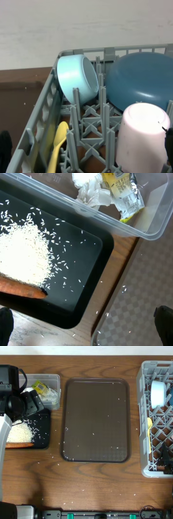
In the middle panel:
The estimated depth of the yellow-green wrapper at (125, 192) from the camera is 28.4 centimetres.
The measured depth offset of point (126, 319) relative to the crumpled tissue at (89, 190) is 6.3 centimetres.
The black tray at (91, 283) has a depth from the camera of 30.2 centimetres.
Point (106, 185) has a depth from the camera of 27.3 centimetres.
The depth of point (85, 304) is 29.3 centimetres.
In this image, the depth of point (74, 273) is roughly 30.5 centimetres.
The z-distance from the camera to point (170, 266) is 33.6 centimetres.
